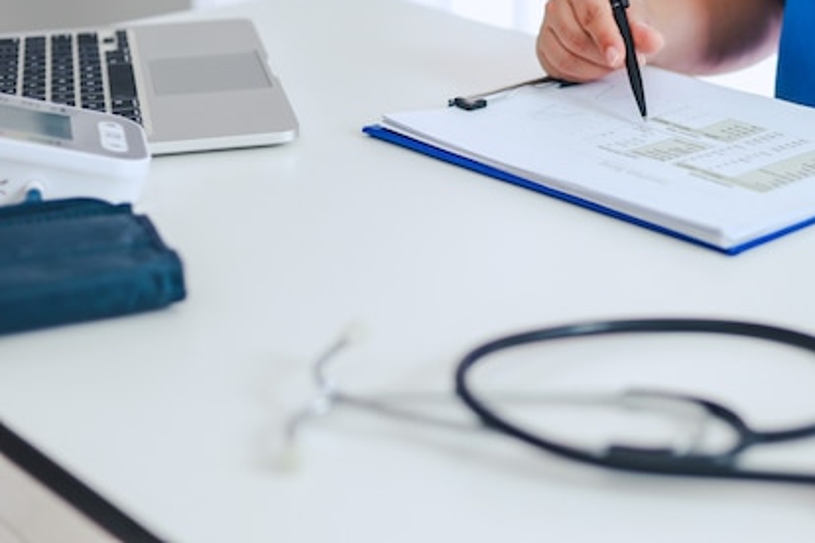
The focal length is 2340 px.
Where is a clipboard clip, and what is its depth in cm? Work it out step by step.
Position in the image: (499, 93)
Edge pixels: (449, 105), (571, 83)
Apparent span = √((571 − 449)² + (105 − 83)²) = 124 px
Real span ≈ 8.8 cm
Depth = focal length × real span ÷ apparent span = 2340 × 8.8 ÷ 124 = 166.1 cm
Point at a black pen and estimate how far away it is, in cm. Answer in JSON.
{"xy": [625, 30], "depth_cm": 168.4}
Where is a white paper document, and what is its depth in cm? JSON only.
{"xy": [668, 154], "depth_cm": 155.8}
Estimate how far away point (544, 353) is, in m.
1.303
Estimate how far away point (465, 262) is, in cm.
141.3
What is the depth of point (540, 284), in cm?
138.7
